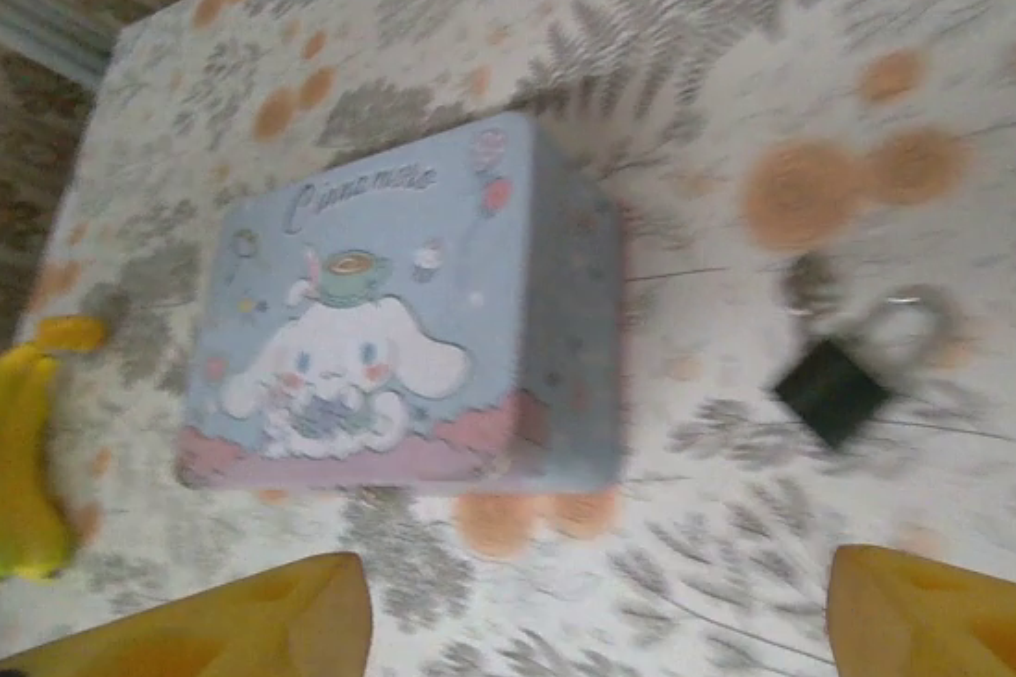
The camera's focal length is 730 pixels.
1. What size is the padlock at <846, 378> along its longest edge?
63 mm
2. How far from the camera would you say the padlock at <846, 378> is?
236 mm
3. Before I pick it up, is the padlock at <846, 378> wider than 50 mm? True or false?
False
4. Camera-to-cartoon-printed tin range?
250 mm
